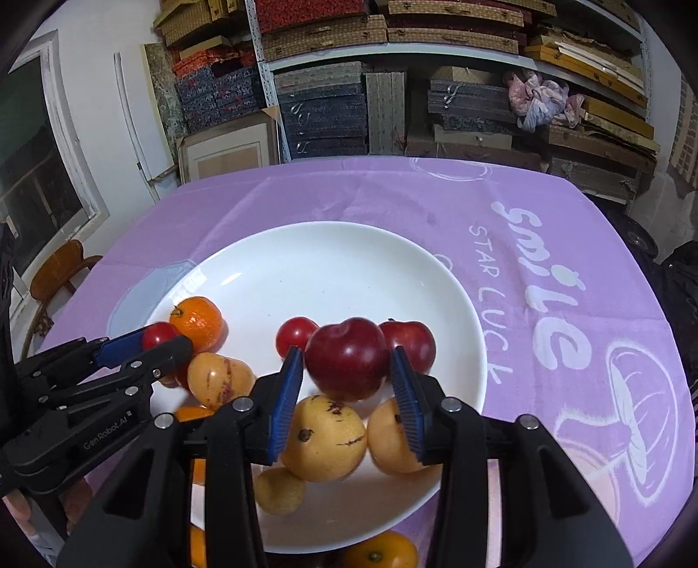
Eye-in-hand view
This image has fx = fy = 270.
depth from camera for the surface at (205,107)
1081 mm
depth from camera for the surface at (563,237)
251 mm
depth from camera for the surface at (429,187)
360 mm
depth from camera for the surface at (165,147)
1094 mm
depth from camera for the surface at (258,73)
925 mm
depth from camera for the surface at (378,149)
1101 mm
